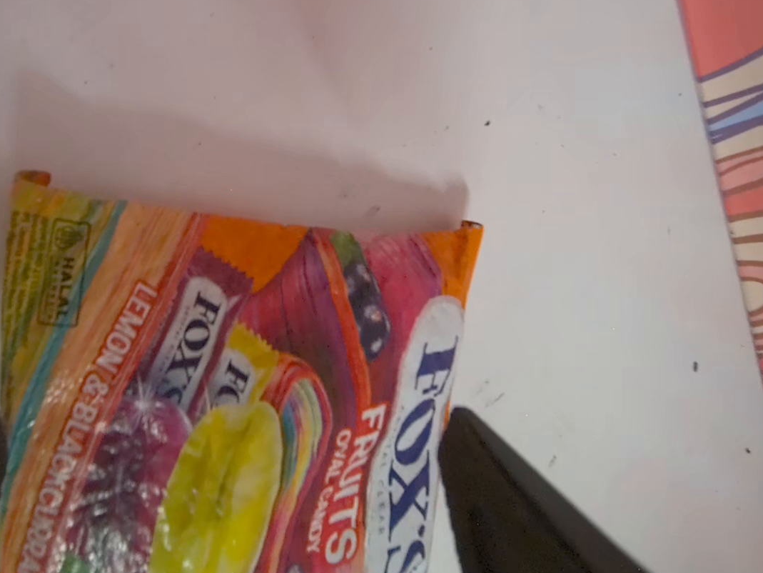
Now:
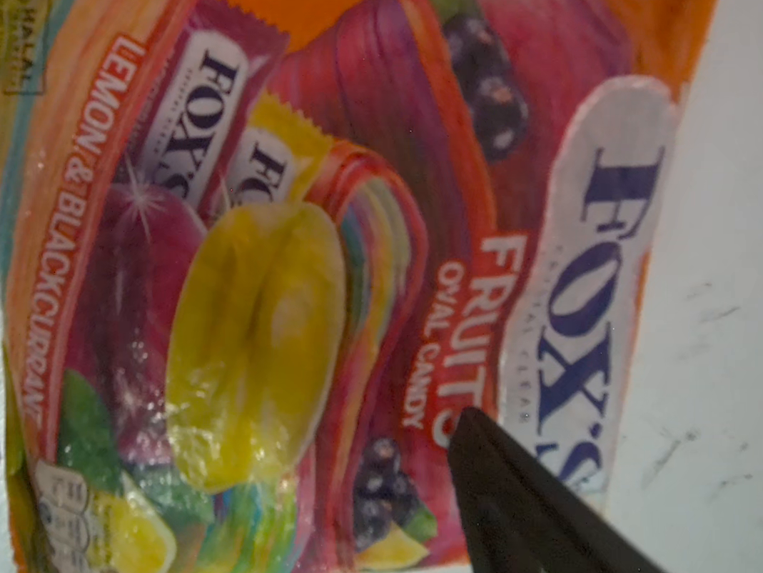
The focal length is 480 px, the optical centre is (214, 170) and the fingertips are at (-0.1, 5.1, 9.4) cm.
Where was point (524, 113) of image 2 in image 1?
[387, 327]
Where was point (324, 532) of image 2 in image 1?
out of view
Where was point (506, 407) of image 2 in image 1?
[370, 525]
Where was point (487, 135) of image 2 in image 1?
[368, 343]
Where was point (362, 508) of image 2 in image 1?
out of view
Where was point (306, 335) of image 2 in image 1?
[254, 501]
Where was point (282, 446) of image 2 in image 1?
out of view
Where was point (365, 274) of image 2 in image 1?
[293, 448]
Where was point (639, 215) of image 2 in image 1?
[444, 379]
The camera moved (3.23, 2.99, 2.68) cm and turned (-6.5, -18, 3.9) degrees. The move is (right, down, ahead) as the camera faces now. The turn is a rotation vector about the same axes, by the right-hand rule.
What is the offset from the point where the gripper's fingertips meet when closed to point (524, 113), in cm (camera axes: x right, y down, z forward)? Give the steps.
Same point in image 1: (387, 327)
Lens distortion: small, but non-square pixels can throw off triangulation
Depth by eye: about 8.5 cm
Right of the camera = (x - centre x) * depth / focal length = (524 - 214) * 8.5 / 480 = 5.5 cm
Down from the camera = (y - centre y) * depth / focal length = (113 - 170) * 8.5 / 480 = -1.0 cm
Offset = (right, down, depth) - fingertips = (5.5, -1.0, 8.5) - (-0.1, 5.1, 9.4) = (5.6, -6.1, -0.9) cm
Between the fingers? no
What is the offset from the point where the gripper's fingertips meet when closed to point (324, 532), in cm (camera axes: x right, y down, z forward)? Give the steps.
Same point in image 1: out of view, so can't triangulate
Depth by eye: about 9.5 cm
Right of the camera: about 2.2 cm
Down from the camera: about 6.7 cm
Offset = (right, down, depth) - fingertips = (2.2, 6.7, 9.5) - (-0.1, 5.1, 9.4) = (2.3, 1.6, 0.1) cm
Between the fingers? maybe
